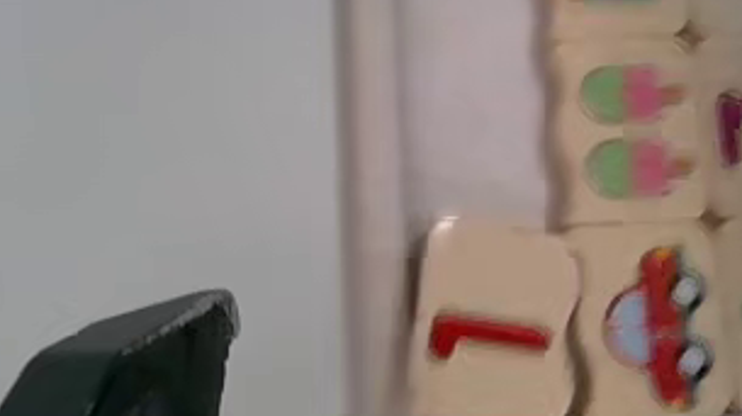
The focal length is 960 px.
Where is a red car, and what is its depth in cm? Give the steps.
Pixel: (648, 339)
Opposite edges: (647, 252), (664, 404)
Size in the image = √((664 - 647)² + (404 - 252)²) = 153 px
True size ≈ 2.7 cm
Distance from the camera = focal length × true size / size in the image = 960 × 2.7 / 153 = 16.9 cm
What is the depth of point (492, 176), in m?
0.17
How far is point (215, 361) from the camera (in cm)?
9.7
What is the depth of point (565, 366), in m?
0.17
